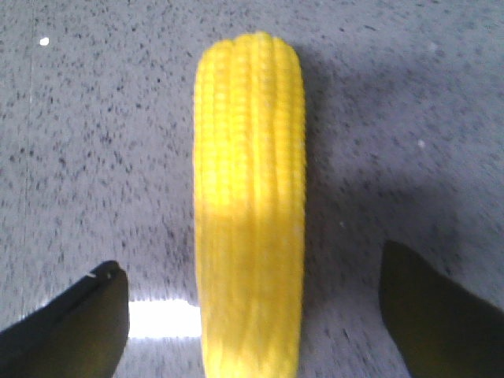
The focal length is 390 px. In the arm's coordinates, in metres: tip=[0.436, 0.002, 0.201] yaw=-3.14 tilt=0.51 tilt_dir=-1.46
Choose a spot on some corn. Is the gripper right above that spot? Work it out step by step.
Corn: at (249, 94)
Where the gripper would land: (264, 273)
Error right in the picture ≈ -0.005 m
Error up in the picture ≈ 0.073 m
Picture right, in the arm's axes = (cos(yaw), sin(yaw)) = (cos(-3.14), sin(-3.14)) = (-1.000, -0.002)
Picture up, in the arm's axes = (-sin(yaw), cos(yaw)) = (0.002, -1.000)
Move = error right · picture right + error up · picture up = -0.005 · (-1.000, -0.002) + 0.073 · (0.002, -1.000) = (0.005, -0.073) m
Target = tip + move = (0.436, 0.002) + (0.005, -0.073) = (0.441, -0.071) m
Length of the move = √(0.005² + (-0.073)²) = 0.073 m
Lined up (within 0.02 m)? 0.073 ≥ 0.02, so no
